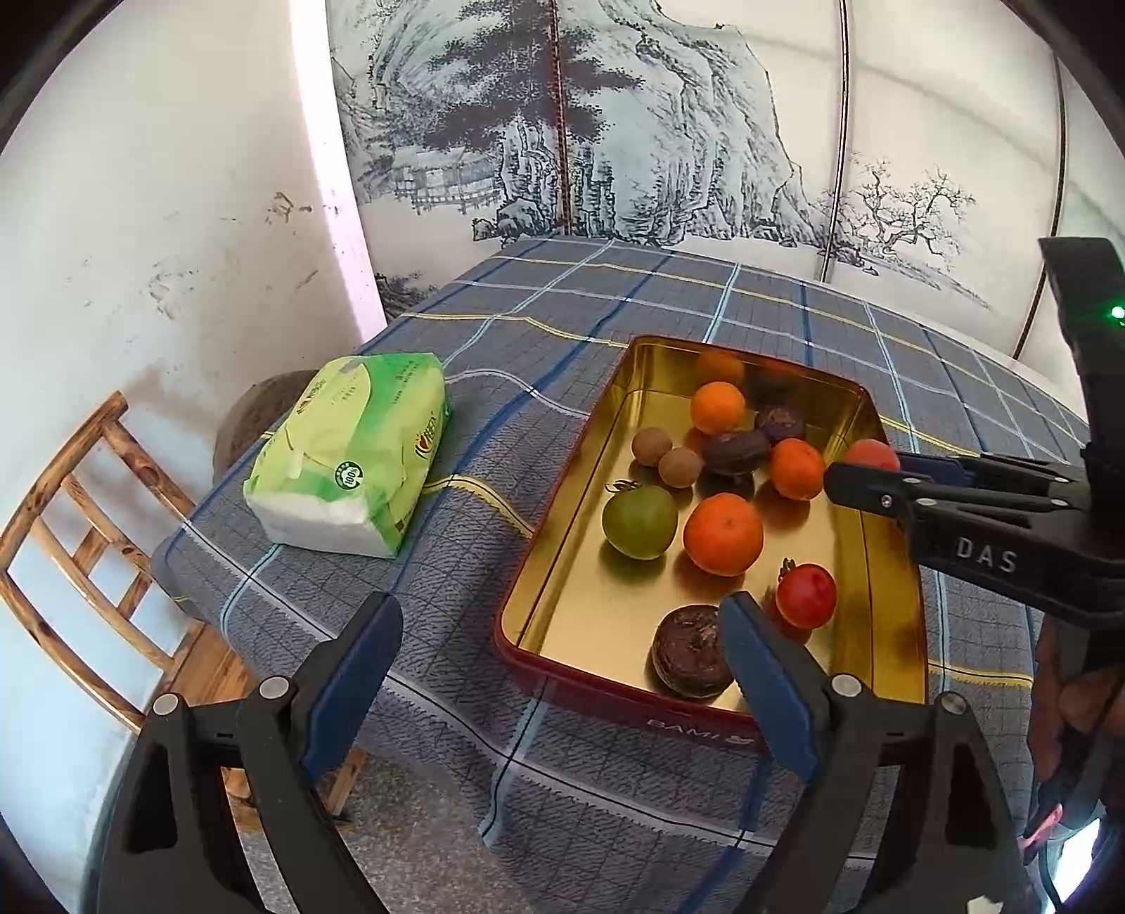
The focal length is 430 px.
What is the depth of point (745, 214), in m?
0.612
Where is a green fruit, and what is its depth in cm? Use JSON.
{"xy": [638, 519], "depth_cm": 20.2}
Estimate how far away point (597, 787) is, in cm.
14.2
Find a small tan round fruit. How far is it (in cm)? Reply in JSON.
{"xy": [681, 465], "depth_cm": 24.2}
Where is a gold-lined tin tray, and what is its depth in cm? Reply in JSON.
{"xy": [583, 610], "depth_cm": 20.2}
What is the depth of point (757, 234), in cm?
63.3
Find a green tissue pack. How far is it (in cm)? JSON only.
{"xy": [337, 480], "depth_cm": 21.2}
